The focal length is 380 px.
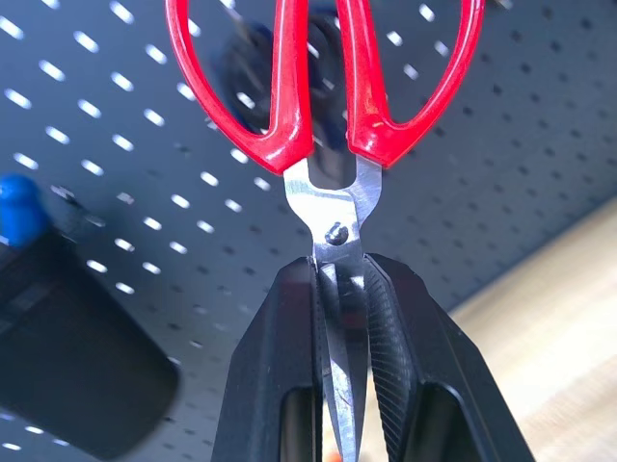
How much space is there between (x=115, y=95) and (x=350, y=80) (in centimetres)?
16.3

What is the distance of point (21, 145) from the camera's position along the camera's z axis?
8.09 inches

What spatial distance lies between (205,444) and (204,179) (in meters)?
0.27

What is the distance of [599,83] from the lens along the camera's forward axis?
10.58 inches

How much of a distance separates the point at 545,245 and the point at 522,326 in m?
0.08

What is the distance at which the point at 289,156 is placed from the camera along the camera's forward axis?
95 mm

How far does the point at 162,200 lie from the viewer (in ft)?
0.77

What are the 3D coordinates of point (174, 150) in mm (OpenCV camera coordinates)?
(-78, -48, 221)

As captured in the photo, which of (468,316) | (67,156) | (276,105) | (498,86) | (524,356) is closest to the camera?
(276,105)

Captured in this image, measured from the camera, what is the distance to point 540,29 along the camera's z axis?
0.24 m

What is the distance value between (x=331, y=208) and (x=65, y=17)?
7.17 inches

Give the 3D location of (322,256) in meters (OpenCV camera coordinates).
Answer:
(0.004, 0.006, 0.096)

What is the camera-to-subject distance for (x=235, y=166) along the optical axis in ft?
0.76

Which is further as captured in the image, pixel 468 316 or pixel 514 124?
pixel 468 316

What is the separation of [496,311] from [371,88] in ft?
0.98

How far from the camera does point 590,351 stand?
26.7 cm

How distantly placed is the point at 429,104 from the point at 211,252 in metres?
0.19

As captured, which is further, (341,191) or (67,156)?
(67,156)

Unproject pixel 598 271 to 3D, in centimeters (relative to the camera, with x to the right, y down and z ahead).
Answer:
(23.3, 3.2, 30.1)

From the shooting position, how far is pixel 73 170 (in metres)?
0.22

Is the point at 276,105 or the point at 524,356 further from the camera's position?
the point at 524,356

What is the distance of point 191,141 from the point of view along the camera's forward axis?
0.22 metres

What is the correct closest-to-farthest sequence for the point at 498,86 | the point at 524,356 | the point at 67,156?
the point at 67,156 < the point at 498,86 < the point at 524,356
